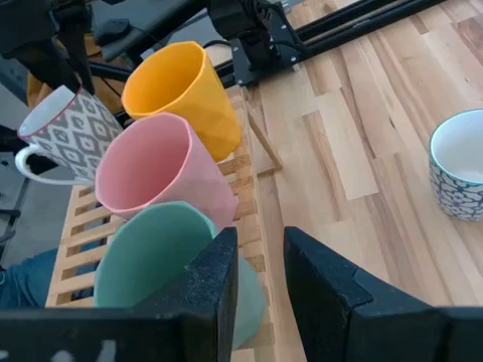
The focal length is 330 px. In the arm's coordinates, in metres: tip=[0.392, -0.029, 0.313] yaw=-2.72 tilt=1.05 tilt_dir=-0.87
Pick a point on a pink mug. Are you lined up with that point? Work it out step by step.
Pink mug: at (158, 169)
Where the gripper would land if lowered straight down: (371, 359)
Gap right in the image: about -0.124 m
Gap up in the image: about 0.128 m
Image right, in the arm's axes = (cos(yaw), sin(yaw)) = (cos(-2.72), sin(-2.72)) = (-0.912, -0.409)
Image up, in the arm's axes = (-sin(yaw), cos(yaw)) = (0.409, -0.912)
Move = gap right * image right + gap up * image up = -0.124 * (-0.912, -0.409) + 0.128 * (0.409, -0.912) = (0.165, -0.066) m
Target = tip + move = (0.392, -0.029) + (0.165, -0.066) = (0.557, -0.095) m
Length of the move = sqrt(0.165^2 + (-0.066)^2) = 0.178 m
Lined up (within 0.02 m)? 0.178 >= 0.02, so no
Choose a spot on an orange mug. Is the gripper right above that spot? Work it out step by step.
Orange mug: at (173, 84)
Where the gripper would land if lowered straight down: (371, 359)
Gap right in the image: about -0.112 m
Gap up in the image: about 0.222 m
Image right, in the arm's axes = (cos(yaw), sin(yaw)) = (cos(-2.72), sin(-2.72)) = (-0.912, -0.409)
Image up, in the arm's axes = (-sin(yaw), cos(yaw)) = (0.409, -0.912)
Move = gap right * image right + gap up * image up = -0.112 * (-0.912, -0.409) + 0.222 * (0.409, -0.912) = (0.193, -0.157) m
Target = tip + move = (0.392, -0.029) + (0.193, -0.157) = (0.585, -0.186) m
Length of the move = sqrt(0.193^2 + (-0.157)^2) = 0.249 m
Lined up (within 0.02 m)? 0.249 >= 0.02, so no
